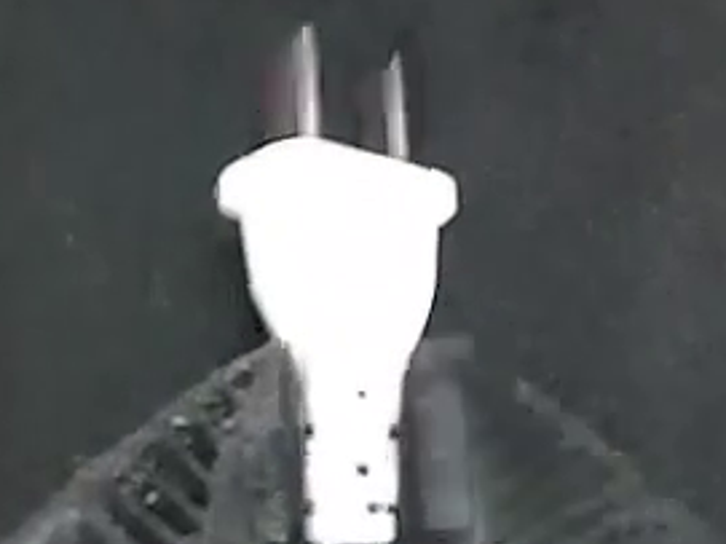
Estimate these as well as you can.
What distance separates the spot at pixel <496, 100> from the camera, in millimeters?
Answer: 137mm
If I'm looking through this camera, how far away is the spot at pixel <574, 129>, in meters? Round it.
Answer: 0.14m
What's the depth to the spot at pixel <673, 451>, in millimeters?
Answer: 143mm
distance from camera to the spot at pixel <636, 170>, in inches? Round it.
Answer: 5in
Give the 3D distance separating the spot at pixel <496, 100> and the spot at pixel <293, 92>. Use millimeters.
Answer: 23mm
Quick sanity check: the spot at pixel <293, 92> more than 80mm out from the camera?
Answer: yes
